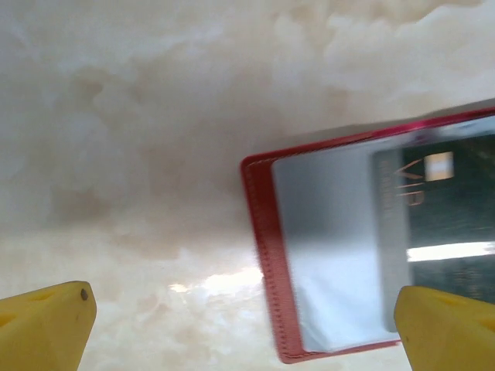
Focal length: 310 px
### Would the gripper have to move left or right to meet the card seen at <452, 205>? Tell me briefly.
My answer: right.

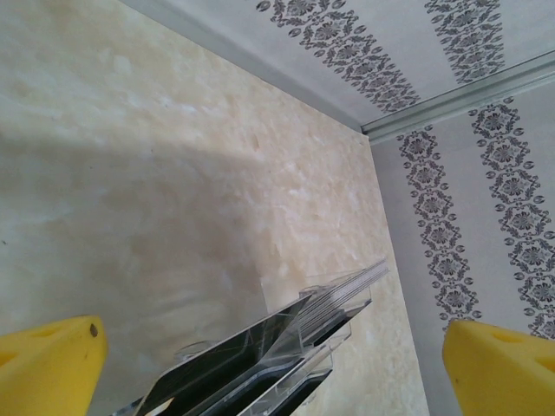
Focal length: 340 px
### Would the gripper have to move left or right to meet the cards seen at <225, 354>? Tell me briefly.
My answer: left.

